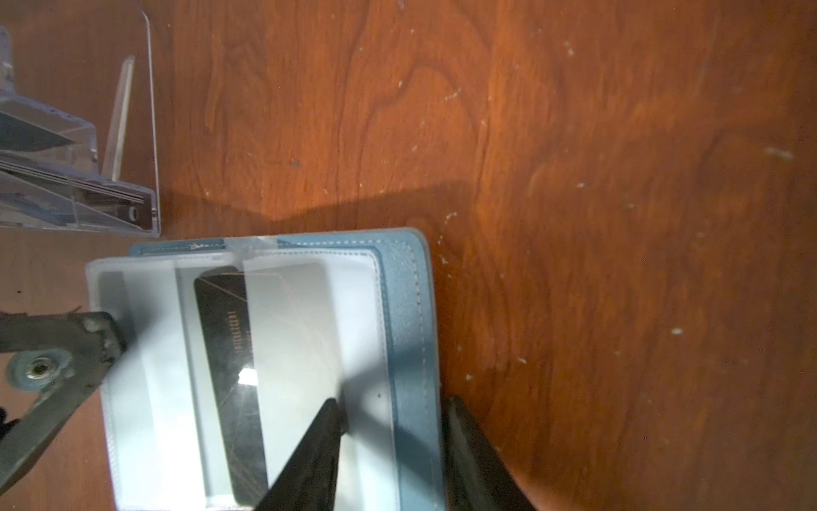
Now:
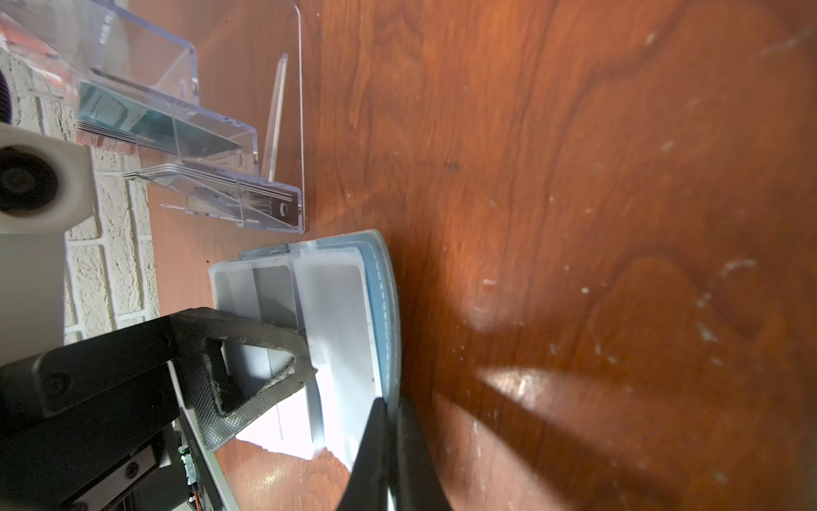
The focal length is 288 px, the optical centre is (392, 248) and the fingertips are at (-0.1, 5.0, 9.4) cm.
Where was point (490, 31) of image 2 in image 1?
[314, 65]
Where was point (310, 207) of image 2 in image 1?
[166, 209]
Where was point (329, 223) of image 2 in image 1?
[188, 223]
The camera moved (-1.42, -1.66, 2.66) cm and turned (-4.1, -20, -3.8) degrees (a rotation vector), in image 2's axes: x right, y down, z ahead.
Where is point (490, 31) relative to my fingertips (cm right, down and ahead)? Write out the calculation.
Match in image 1: (314, 65)
Lens distortion: small
Corrected for the turn = (314, 65) rotated by (4.1, 20, 3.8) degrees = (428, 38)
Parallax in x = 428 - 490 = -62 px
Pixels from centre = 428 - 392 = 36 px
Depth = (focal length · move right - pixels from centre · move ahead) / parallax = (288 · (-1.42) - 36 · 2.66) / (-62) = (-408.96 - 95.76) / (-62) = -504.72 / (-62) = 8.1 cm
Right of the camera ≈ 2.8 cm
Down from the camera ≈ -5.8 cm
Offset = (right, down, depth) - fingertips = (2.8, -5.8, 8.1) - (-0.1, 5.0, 9.4) = (2.9, -10.8, -1.3) cm
Is that point where the fingertips would close? no
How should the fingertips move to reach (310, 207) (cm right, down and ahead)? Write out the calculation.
Match in image 1: (166, 209)
Lens distortion: small
Corrected for the turn = (166, 209) rotated by (4.1, 20, 3.8) degrees = (299, 187)
Parallax in y = 187 - 207 = -20 px
Pixels from centre = 187 - 248 = -61 px
Depth = (focal length · move down - pixels from centre · move ahead) / parallax = (288 · (-1.66) - (-61) · 2.66) / (-20) = (-478.08 - (-162.26)) / (-20) = -315.82 / (-20) = 15.8 cm
Right of the camera = (x - centre x) · depth / focal length = (310 - 392) · 15.8 / 288 = -4.5 cm
Down from the camera = (y - centre y) · depth / focal length = (207 - 248) · 15.8 / 288 = -2.2 cm
Offset = (right, down, depth) - fingertips = (-4.5, -2.2, 15.8) - (-0.1, 5.0, 9.4) = (-4.4, -7.2, 6.4) cm
Is that point where the fingertips would close? no
